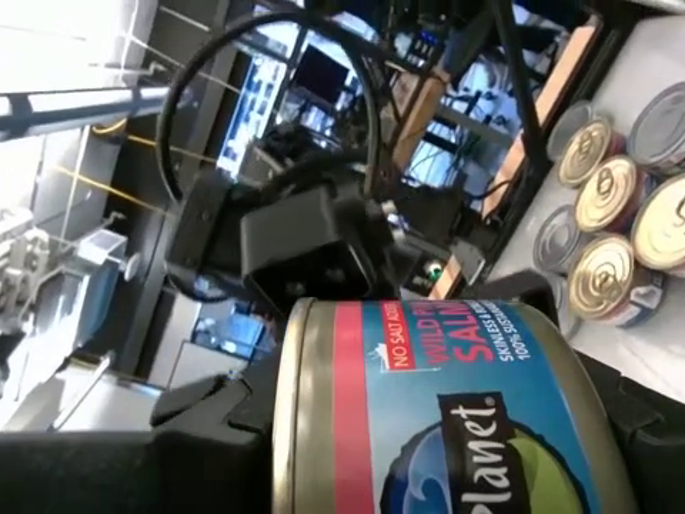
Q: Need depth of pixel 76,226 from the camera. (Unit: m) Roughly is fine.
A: 4.56 metres.
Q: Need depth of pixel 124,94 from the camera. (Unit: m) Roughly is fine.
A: 3.14 metres.
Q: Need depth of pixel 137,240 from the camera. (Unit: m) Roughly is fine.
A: 4.81 metres.
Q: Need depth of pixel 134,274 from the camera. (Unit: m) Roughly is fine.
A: 4.85 metres.
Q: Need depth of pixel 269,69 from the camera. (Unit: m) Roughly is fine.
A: 4.58 metres.
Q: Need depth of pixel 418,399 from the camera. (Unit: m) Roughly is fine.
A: 0.07 metres.
